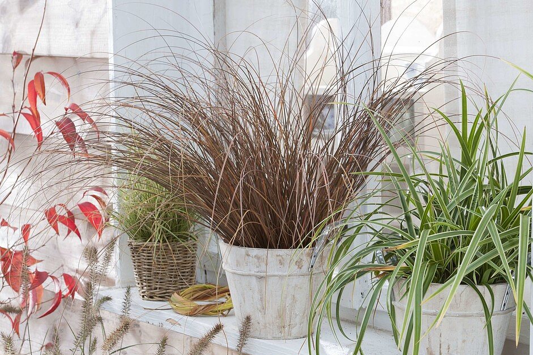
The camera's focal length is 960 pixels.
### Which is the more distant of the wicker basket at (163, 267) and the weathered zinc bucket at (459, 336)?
wicker basket

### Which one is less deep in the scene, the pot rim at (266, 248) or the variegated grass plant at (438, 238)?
variegated grass plant

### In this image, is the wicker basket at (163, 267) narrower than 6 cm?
no

